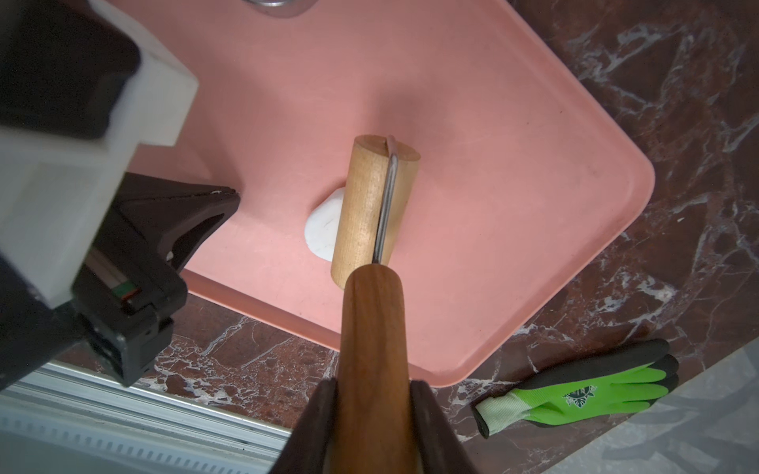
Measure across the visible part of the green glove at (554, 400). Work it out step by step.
Actual size ≈ 23.9 cm
Edges: (477, 422), (678, 366)
Size in the image = √((678 − 477)² + (422 − 366)²) = 209 px
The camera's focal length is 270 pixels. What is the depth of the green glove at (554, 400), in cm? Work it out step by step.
Distance from the camera = focal length × actual size ÷ size in the image = 270 × 23.9 ÷ 209 = 30.9 cm
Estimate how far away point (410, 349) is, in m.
0.28
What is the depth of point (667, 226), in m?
0.24
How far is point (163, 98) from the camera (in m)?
0.08
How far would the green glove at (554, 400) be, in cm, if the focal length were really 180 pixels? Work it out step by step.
Distance from the camera = focal length × actual size ÷ size in the image = 180 × 23.9 ÷ 209 = 20.6 cm
